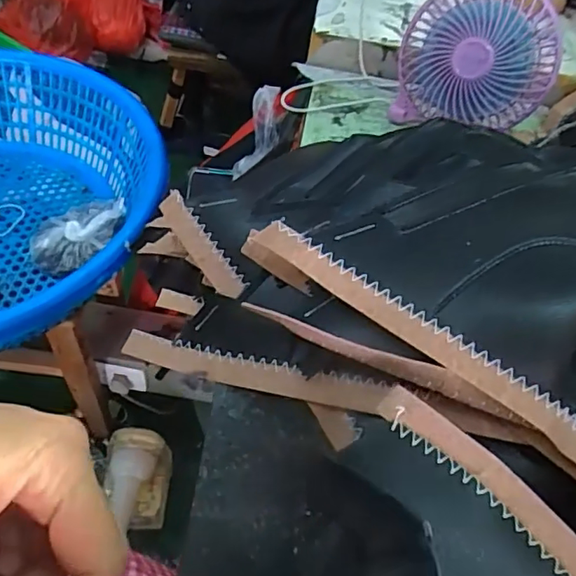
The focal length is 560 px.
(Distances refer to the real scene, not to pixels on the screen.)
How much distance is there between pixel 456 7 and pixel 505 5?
42 mm

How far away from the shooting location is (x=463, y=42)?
0.481m

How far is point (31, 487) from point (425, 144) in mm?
280

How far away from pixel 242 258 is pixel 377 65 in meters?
0.376

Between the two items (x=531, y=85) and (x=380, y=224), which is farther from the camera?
(x=531, y=85)

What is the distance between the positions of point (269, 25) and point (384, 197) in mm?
841

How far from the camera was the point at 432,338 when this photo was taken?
26.4cm

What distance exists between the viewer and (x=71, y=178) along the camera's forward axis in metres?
0.846

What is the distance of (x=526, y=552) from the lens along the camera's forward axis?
0.729ft

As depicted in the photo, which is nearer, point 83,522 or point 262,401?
point 83,522

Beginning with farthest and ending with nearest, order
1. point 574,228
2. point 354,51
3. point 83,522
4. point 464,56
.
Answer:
point 354,51, point 464,56, point 574,228, point 83,522

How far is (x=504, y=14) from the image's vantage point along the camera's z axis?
47.2 cm

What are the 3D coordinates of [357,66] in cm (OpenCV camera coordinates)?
(7.5, -24.3, 60.9)

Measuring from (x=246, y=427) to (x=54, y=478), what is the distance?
13.6 cm

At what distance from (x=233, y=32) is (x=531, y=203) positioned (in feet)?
3.012

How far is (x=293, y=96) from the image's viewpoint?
22.28 inches

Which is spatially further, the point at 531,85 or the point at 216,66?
the point at 216,66

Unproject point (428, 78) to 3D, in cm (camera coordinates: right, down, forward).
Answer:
(12.8, -19.1, 51.0)

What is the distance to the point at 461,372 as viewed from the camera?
25.9 centimetres

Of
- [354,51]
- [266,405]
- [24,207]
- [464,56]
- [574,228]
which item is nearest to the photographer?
[574,228]

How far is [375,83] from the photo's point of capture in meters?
0.583

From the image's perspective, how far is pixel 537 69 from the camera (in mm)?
491

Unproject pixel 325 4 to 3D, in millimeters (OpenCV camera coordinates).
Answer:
(42, -321, 628)
